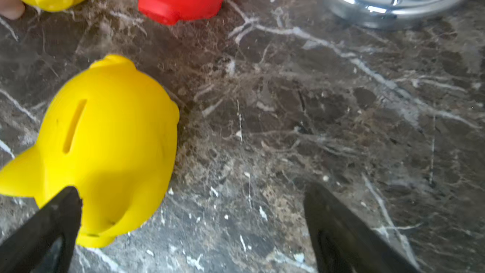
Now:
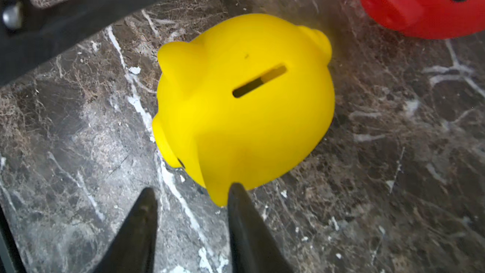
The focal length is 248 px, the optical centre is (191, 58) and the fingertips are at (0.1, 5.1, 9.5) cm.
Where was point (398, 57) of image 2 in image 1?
[210, 36]
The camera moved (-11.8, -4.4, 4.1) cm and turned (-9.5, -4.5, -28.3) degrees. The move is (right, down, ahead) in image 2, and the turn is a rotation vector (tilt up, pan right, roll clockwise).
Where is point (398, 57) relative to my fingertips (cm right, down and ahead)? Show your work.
In image 1: (210, 36)
Lens distortion: small
With the camera's turn undone = (210, 36) rotated by (9.5, 4.5, 28.3) degrees = (248, 12)
Disparity in x = 248 − 398 = -150 px
Pixels from centre = 248 − 191 = 57 px
Depth = (focal length × move right − pixels from centre × move ahead) ÷ disparity = (248 × (-11.8) − 57 × 4.1) ÷ (-150) = (-2926.4 − 233.7) ÷ (-150) = -3160.1 ÷ (-150) = 21.1 cm
Right of the camera = (x − centre x) × depth ÷ focal length = (398 − 191) × 21.1 ÷ 248 = 17.6 cm
Down from the camera = (y − centre y) × depth ÷ focal length = (57 − 58) × 21.1 ÷ 248 = -0.1 cm
Offset = (right, down, depth) − fingertips = (17.6, -0.1, 21.1) − (0.1, 5.1, 9.5) = (17.5, -5.2, 11.6) cm
Between the fingers? no
